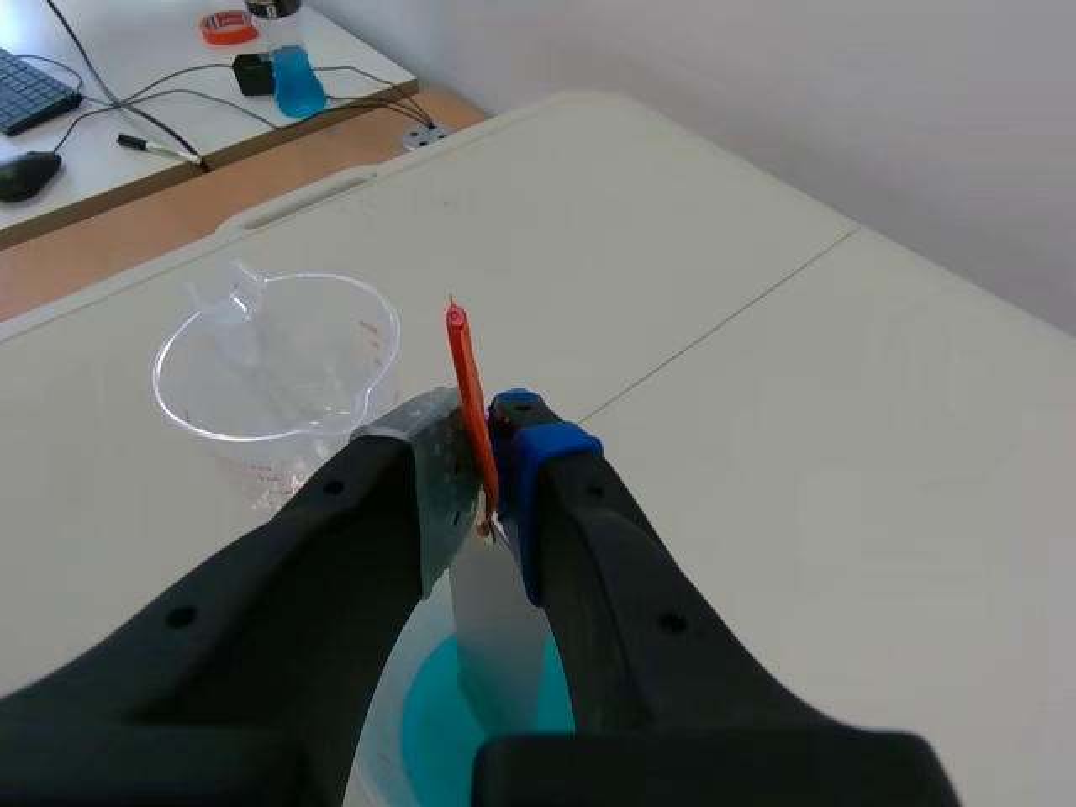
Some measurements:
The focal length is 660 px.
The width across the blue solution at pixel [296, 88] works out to 6 centimeters.
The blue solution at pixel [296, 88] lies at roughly 92 centimeters from the camera.
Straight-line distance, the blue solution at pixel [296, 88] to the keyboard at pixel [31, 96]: 39 centimeters.
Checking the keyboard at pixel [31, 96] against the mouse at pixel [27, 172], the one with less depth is the mouse.
